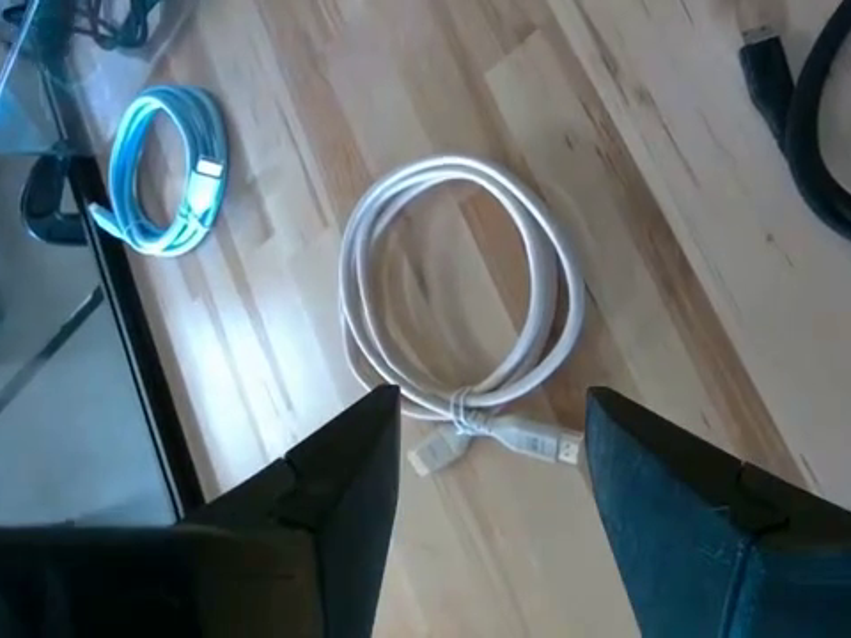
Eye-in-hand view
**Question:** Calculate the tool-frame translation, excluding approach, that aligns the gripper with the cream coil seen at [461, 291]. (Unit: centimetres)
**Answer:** 0.3 cm to the left, 3.3 cm down

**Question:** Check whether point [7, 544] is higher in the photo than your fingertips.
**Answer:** no

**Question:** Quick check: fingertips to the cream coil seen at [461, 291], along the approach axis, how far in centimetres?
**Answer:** 20.0 cm

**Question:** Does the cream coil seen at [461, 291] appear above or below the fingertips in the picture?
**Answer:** above

